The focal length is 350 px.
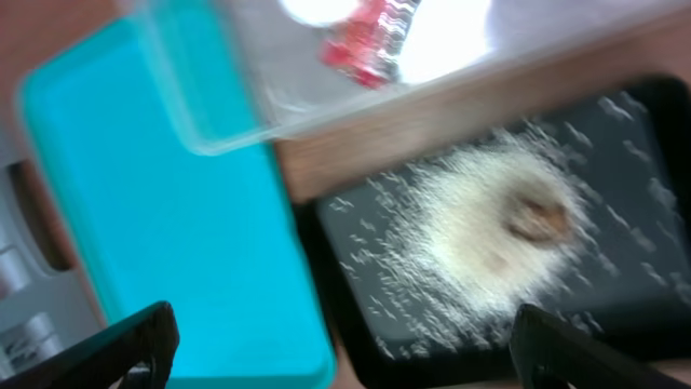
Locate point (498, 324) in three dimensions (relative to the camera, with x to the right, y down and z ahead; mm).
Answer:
(130, 110, 291)

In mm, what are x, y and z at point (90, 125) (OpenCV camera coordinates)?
(-288, -77, 397)

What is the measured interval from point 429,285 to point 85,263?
0.418m

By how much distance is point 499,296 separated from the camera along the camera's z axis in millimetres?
285

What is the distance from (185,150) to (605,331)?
0.403 m

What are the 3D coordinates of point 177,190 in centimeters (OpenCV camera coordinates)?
(-17.7, -0.3, 37.5)

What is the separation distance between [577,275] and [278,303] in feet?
0.886

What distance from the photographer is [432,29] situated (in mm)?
257

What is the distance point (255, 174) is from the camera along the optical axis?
0.338 metres

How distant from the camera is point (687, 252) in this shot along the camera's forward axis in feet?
0.780

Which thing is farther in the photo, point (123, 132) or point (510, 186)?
point (123, 132)

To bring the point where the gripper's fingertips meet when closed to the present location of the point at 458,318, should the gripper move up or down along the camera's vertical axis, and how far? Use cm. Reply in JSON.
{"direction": "down", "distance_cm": 7.3}

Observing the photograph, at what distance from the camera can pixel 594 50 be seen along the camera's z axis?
23.1 cm

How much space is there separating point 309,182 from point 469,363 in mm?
210

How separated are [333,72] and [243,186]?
0.141 metres

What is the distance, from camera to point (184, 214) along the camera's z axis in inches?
14.93

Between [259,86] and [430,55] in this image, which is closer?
[430,55]

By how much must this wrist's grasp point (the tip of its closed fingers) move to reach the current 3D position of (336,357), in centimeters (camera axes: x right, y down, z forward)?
(-0.6, 13.0, 25.7)

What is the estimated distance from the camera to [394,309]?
32.1cm

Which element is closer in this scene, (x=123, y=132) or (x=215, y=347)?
(x=123, y=132)

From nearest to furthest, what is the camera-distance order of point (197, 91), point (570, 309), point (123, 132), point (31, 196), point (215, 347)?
1. point (570, 309)
2. point (197, 91)
3. point (123, 132)
4. point (215, 347)
5. point (31, 196)

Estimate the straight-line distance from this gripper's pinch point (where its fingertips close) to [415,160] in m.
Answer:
0.209

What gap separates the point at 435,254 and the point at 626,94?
6.80 inches

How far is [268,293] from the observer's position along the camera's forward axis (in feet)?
1.200

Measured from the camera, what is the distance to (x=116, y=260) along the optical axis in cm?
43.5

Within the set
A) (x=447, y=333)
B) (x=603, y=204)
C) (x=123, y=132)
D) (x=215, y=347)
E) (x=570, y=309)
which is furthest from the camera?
(x=215, y=347)

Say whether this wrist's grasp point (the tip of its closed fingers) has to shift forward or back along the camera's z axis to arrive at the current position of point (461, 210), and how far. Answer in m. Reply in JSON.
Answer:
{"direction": "forward", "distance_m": 0.184}
